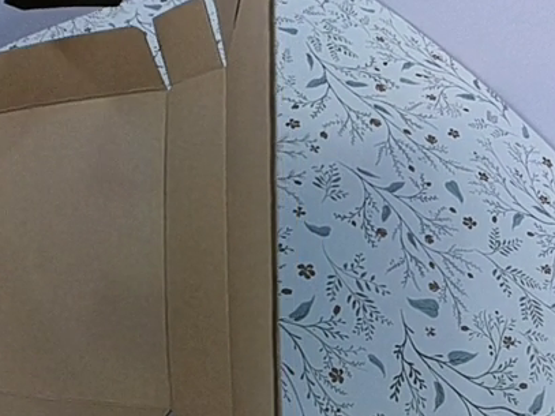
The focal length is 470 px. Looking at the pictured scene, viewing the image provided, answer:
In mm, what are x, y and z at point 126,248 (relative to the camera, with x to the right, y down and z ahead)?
(-110, 29, 325)

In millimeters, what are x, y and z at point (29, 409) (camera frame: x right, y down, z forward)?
(-193, 153, 300)

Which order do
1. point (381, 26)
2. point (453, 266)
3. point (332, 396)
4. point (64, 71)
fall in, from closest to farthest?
point (64, 71)
point (332, 396)
point (453, 266)
point (381, 26)

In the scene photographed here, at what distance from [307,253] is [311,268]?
0.65 inches

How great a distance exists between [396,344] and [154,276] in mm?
224

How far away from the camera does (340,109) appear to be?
22.74 inches

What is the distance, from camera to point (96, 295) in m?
0.320

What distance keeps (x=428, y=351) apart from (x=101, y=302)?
288mm

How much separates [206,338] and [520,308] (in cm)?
32.9

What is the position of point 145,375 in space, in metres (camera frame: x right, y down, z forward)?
(-0.097, 0.121, 0.314)

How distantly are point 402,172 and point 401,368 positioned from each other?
232 millimetres

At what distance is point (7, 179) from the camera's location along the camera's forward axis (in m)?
0.333

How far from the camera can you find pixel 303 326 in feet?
1.327

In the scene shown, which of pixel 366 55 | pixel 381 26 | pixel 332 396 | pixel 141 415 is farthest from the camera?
pixel 381 26

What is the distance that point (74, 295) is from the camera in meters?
0.320

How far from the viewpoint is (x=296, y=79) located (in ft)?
1.983

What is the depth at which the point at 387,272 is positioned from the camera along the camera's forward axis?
446 millimetres

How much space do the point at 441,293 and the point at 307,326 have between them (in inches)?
5.55

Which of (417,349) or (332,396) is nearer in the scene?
(332,396)

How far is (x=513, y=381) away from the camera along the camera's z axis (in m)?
0.386

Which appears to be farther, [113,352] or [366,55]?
[366,55]

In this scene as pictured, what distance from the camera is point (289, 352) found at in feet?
1.275

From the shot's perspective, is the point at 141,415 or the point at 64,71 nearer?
the point at 141,415
